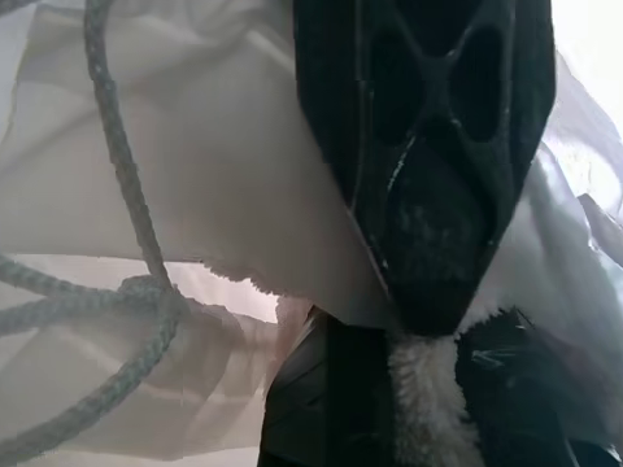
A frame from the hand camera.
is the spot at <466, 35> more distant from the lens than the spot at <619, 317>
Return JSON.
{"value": false}
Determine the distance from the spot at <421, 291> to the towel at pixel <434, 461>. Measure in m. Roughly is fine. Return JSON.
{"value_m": 0.02}
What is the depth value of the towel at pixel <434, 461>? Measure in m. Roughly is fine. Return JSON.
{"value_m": 0.06}
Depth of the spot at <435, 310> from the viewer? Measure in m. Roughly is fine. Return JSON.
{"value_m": 0.06}
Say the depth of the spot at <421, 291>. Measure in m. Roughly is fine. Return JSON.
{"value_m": 0.06}
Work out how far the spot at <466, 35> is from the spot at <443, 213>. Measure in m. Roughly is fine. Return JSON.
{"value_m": 0.02}
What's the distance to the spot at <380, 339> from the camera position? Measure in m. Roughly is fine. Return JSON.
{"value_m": 0.06}
